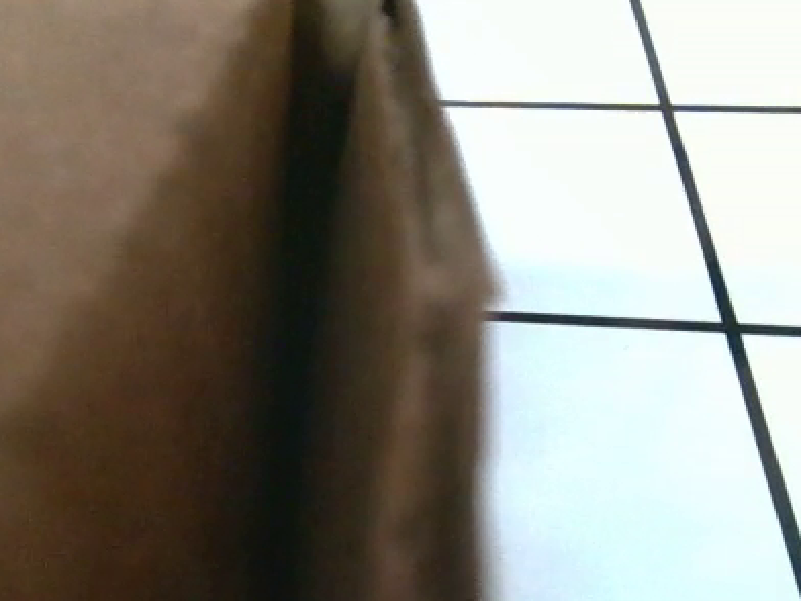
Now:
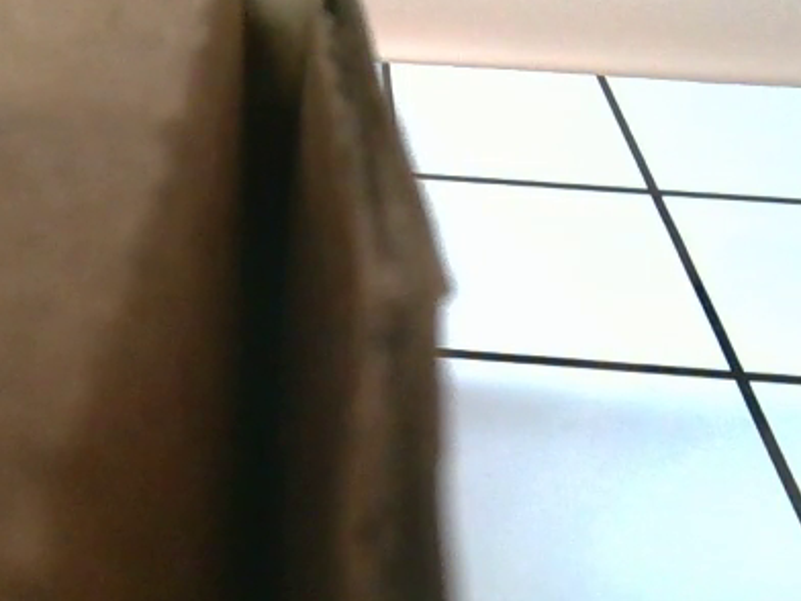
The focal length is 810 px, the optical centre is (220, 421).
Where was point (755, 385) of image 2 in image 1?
[746, 338]
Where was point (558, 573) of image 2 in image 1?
[490, 561]
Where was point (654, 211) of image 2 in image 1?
[663, 129]
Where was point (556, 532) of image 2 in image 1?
[494, 515]
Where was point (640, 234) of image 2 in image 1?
[641, 159]
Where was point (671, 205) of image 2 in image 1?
[682, 122]
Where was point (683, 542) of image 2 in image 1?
[635, 526]
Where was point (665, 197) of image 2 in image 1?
[676, 113]
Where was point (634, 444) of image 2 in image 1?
[596, 412]
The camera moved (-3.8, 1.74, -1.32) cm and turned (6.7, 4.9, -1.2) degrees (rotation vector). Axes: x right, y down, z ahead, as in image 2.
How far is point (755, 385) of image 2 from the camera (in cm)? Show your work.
In image 1: (746, 338)
Lens distortion: small
With the camera's turn undone = (746, 338) rotated by (-6.7, -4.9, 1.2) degrees = (651, 445)
Parallax in x = 651 - 755 = -104 px
Pixels from centre = 651 - 220 = 431 px
Depth = (focal length * move right - pixels from centre * move ahead) / parallax = (810 * (-3.8) - 431 * (-1.32)) / (-104) = (-3078 - (-568.92)) / (-104) = -2509.08 / (-104) = 24.1 cm
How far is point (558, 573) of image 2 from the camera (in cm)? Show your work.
In image 1: (490, 561)
Lens distortion: small
With the camera's turn undone = (490, 561) rotated by (-6.7, -4.9, 1.2) degrees = (417, 661)
Parallax in x = 417 - 558 = -141 px
Pixels from centre = 417 - 220 = 197 px
Depth = (focal length * move right - pixels from centre * move ahead) / parallax = (810 * (-3.8) - 197 * (-1.32)) / (-141) = (-3078 - (-260.04)) / (-141) = -2817.96 / (-141) = 20.0 cm
